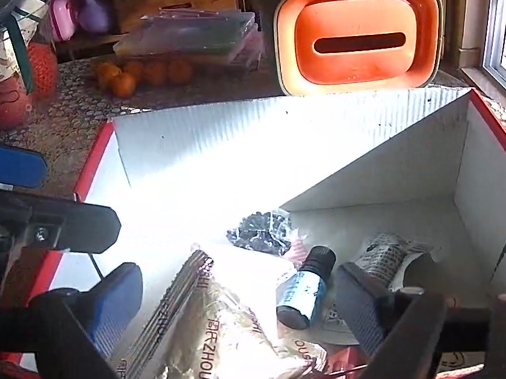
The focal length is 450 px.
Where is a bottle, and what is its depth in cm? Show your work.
Position in the image: (301, 296)
Endpoints: (290, 279), (323, 294)
Size in the image = √((323 - 290)² + (294 - 279)²) = 36 px
Physical size ≈ 2.4 cm
Distance from the camera = focal length · physical size / size in the image = 450 · 2.4 / 36 = 30.0 cm
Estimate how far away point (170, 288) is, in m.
0.25
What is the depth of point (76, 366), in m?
0.06
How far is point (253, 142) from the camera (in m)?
0.34
